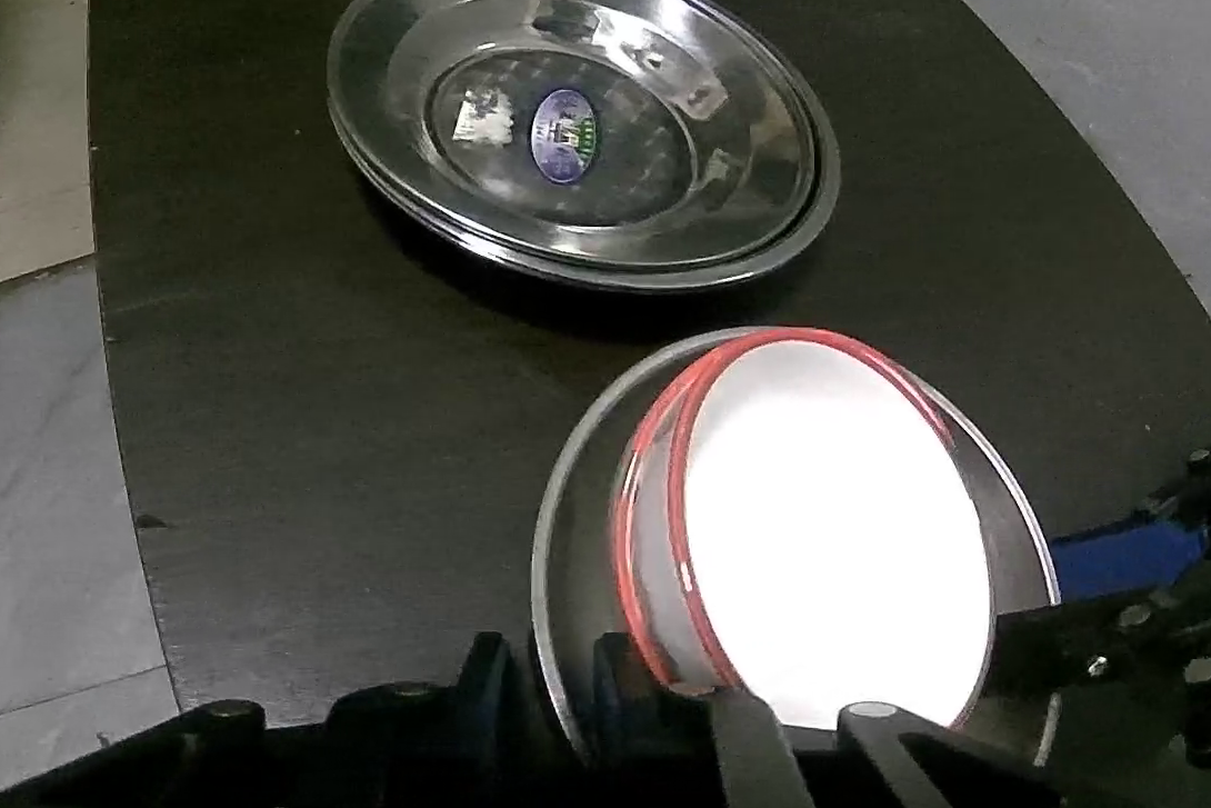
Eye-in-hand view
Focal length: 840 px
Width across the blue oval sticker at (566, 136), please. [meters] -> 0.022 m
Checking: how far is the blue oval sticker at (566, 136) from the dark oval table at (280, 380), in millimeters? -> 124 mm
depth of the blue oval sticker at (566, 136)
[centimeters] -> 26.1 cm
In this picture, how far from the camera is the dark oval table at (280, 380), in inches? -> 8.4 in
